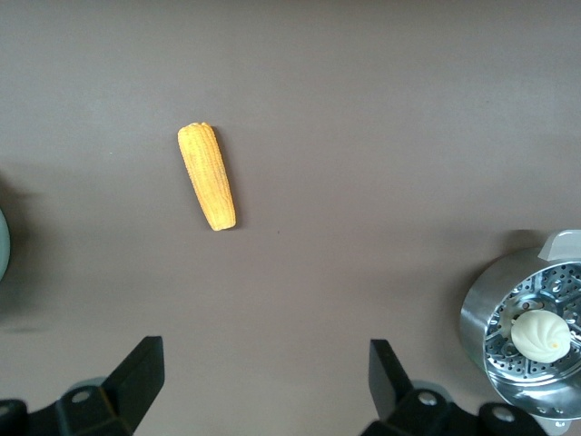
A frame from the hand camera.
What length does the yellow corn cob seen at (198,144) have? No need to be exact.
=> Approx. 154 millimetres.
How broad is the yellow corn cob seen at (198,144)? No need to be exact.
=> Approx. 47 millimetres.
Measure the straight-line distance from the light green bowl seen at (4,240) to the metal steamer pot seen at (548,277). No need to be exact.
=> Approx. 840 millimetres.
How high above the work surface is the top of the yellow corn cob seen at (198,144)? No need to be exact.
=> Approx. 46 millimetres.
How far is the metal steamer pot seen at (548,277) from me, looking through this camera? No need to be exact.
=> Approx. 540 millimetres.
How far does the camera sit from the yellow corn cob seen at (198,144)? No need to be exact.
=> Approx. 480 millimetres.
